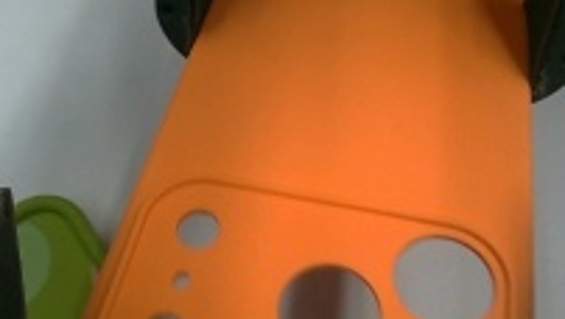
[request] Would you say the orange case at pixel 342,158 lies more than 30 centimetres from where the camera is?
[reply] no
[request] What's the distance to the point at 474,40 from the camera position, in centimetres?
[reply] approximately 14.3 centimetres
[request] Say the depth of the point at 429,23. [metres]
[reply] approximately 0.146 metres
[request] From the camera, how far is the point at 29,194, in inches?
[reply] approximately 8.2 inches
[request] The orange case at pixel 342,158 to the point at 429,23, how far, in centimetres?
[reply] approximately 4.6 centimetres
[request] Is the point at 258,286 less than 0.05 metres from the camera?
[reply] no
